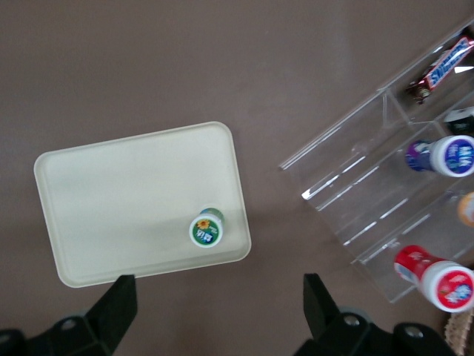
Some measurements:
1. width of the tray? Answer in inches. Answer in JSON.
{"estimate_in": 10.7}
2. How long is the tray at its longest point? Answer in inches. Answer in JSON.
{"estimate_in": 15.4}
3. So how far away from us is the gum in this picture? Answer in inches. Answer in JSON.
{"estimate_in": 17.8}
4. Compute the depth of the tray in camera coordinates. Answer in inches. Answer in JSON.
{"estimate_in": 21.7}
